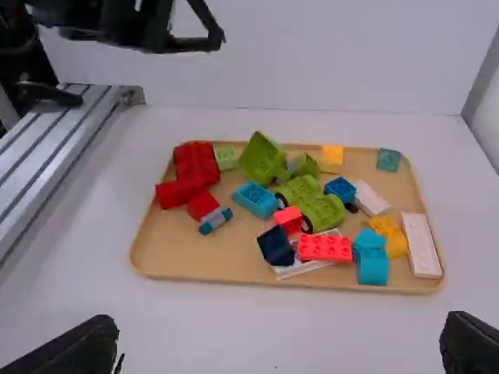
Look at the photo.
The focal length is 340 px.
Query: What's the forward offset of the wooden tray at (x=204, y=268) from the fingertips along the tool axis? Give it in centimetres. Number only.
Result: 26.5
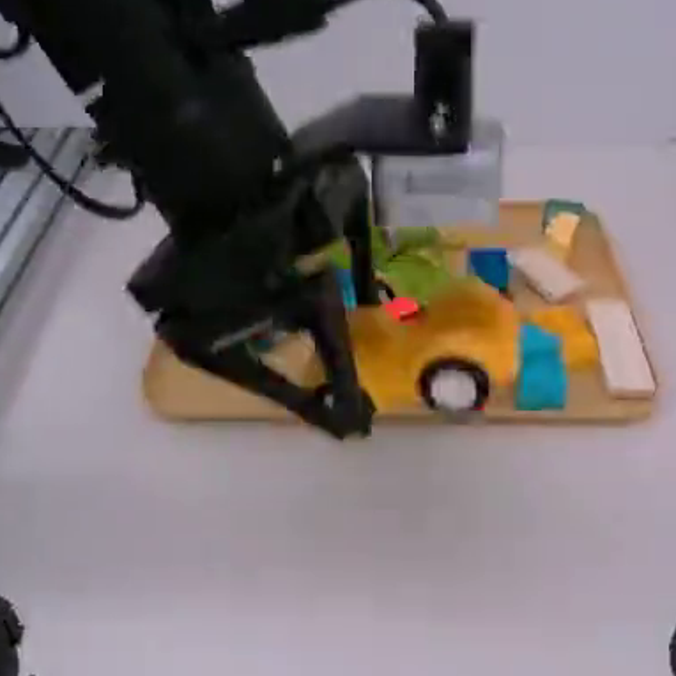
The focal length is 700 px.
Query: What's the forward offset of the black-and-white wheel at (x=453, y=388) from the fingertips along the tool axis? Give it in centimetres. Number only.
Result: 36.6
